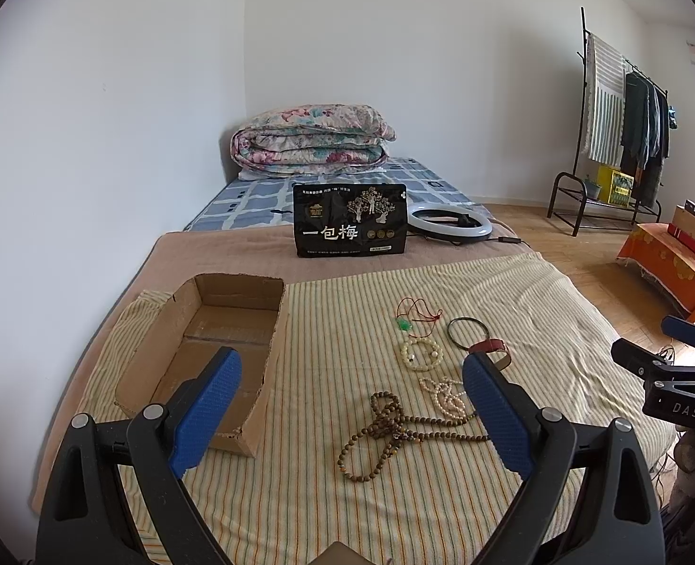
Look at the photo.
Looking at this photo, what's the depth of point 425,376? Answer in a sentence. The camera is 35.7 cm from point 425,376.
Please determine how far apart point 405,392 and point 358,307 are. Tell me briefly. Just about 17.5 cm.
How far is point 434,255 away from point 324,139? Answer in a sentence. My estimate is 85.1 cm.
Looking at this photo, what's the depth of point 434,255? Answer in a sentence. The depth is 62.3 cm.
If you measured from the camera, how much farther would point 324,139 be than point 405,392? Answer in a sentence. It's 84.3 cm farther away.
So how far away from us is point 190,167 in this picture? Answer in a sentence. Its depth is about 83.0 cm.
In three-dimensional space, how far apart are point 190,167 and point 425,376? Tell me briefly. Close to 93.8 cm.
